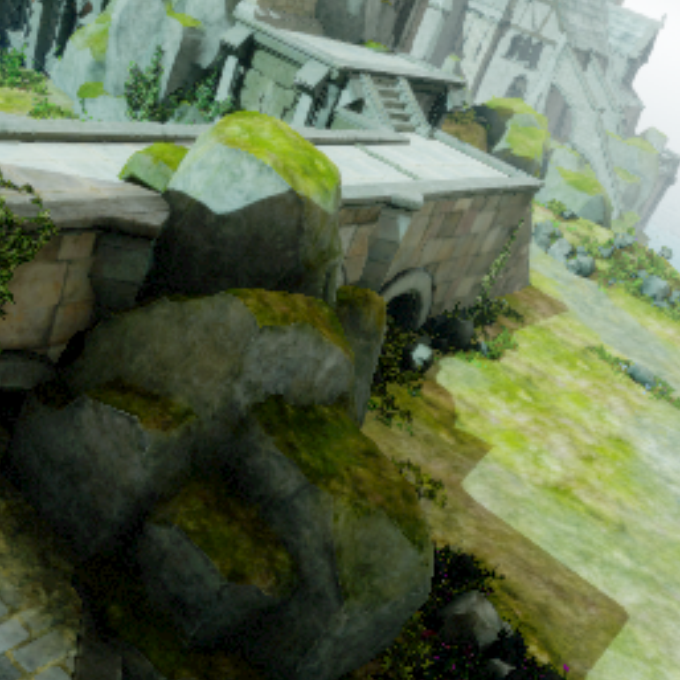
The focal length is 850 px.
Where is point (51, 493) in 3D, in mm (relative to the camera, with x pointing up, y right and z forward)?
(-2727, -5112, 14234)

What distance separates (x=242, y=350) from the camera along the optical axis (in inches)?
519

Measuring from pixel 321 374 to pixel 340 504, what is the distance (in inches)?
96.2

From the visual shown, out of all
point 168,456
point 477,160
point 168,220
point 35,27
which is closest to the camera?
point 168,456

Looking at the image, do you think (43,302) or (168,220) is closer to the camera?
(43,302)

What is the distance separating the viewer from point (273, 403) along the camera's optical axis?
1365 centimetres

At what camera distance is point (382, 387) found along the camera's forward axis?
23118 mm

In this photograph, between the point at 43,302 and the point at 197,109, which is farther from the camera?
the point at 197,109

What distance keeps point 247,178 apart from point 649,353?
2413 centimetres

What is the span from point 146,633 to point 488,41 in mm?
66507

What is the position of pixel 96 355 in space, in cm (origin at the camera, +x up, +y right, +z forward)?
(-32, -440, 1481)

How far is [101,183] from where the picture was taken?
15970 mm

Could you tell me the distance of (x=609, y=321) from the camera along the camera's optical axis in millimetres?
36310

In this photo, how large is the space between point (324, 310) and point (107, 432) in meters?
4.28

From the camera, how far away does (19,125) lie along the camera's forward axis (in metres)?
16.4

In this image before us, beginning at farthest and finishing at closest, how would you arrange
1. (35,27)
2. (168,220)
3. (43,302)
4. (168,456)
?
(35,27) > (168,220) > (43,302) > (168,456)

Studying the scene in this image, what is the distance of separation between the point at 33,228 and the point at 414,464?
1110 centimetres

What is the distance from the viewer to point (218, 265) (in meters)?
15.3

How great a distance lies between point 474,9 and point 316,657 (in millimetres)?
66665

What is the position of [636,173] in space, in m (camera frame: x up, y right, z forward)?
(12.51, 22.64, 71.36)

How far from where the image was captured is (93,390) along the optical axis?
46.0 ft

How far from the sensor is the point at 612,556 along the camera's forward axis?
2025cm

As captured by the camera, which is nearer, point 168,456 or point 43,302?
point 168,456
